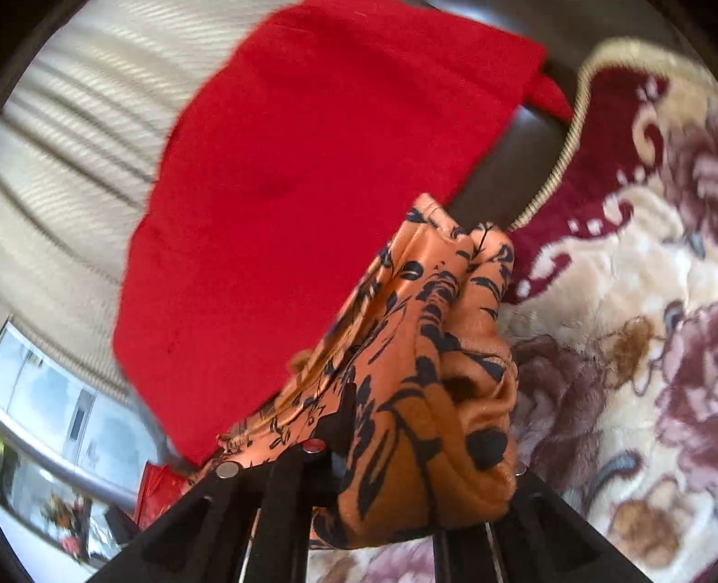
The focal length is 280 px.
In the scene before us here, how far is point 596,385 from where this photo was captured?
0.12m

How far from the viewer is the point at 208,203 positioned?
16.50 inches

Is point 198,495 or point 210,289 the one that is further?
point 210,289

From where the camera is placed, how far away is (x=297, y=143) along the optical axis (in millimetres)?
349

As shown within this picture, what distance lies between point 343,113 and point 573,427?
15.96 inches

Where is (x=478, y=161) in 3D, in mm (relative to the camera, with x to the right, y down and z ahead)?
(139, -157, 289)

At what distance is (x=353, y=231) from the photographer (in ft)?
1.16

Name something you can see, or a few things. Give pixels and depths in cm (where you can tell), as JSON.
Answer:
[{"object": "red cloth", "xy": [316, 177], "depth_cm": 35.3}, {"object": "ribbed cream cover", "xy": [64, 154]}, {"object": "blanket", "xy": [637, 337]}]

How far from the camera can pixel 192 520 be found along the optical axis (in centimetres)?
4.4

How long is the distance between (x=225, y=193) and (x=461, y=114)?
0.36 meters

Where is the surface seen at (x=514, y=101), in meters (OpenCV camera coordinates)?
(0.188, -0.242, 0.252)

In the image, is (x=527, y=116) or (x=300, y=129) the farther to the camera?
(x=300, y=129)

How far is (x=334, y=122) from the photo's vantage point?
1.075 feet

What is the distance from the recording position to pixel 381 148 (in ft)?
1.05

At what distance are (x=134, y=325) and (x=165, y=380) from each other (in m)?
0.18

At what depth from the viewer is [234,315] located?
17.82 inches

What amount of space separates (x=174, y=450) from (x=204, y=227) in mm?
777

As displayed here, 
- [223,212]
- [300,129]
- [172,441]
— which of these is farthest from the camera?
[172,441]
